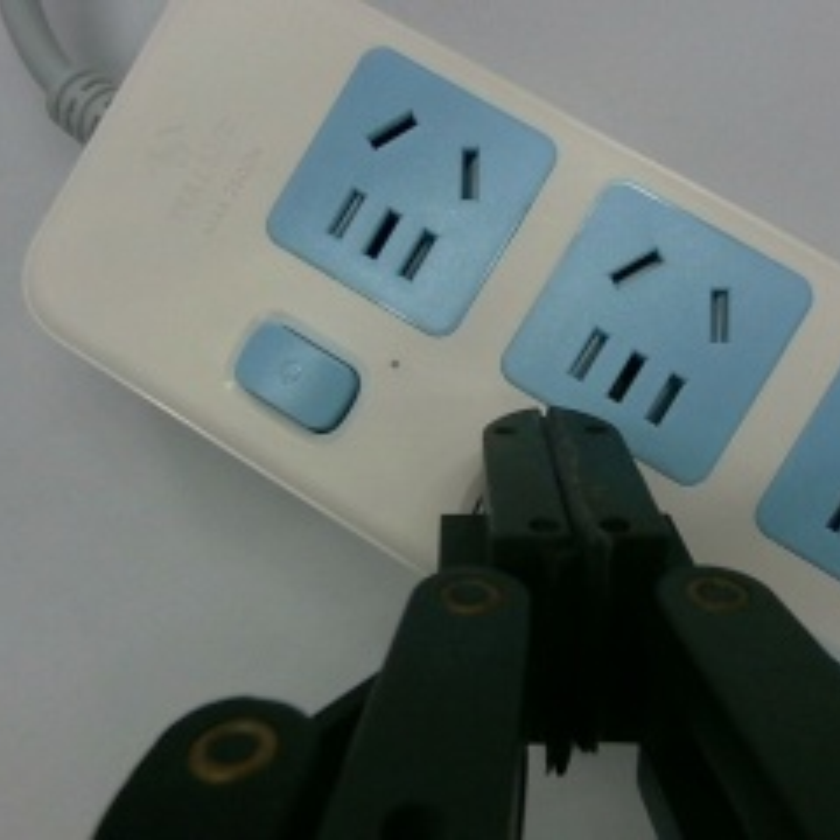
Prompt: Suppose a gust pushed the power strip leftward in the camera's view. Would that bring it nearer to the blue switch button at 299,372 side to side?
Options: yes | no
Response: no

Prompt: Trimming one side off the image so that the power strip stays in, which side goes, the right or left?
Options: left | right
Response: right

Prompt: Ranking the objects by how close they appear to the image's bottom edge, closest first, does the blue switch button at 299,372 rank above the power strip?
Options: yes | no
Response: yes

